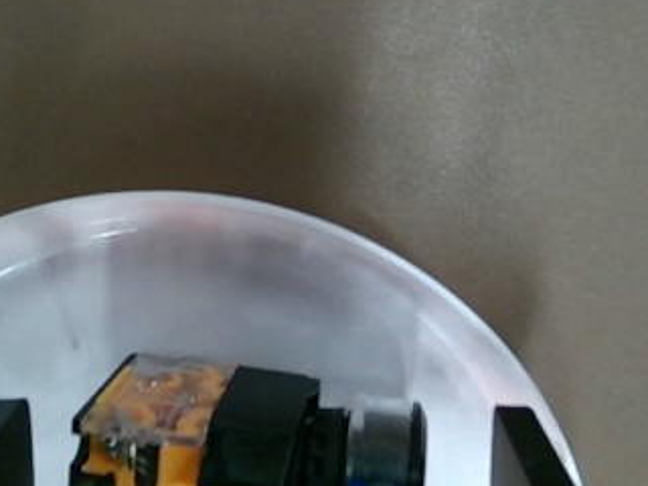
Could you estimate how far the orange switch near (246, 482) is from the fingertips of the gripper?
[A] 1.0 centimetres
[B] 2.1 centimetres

B

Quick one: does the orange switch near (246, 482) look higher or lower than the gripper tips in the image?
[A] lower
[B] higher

A

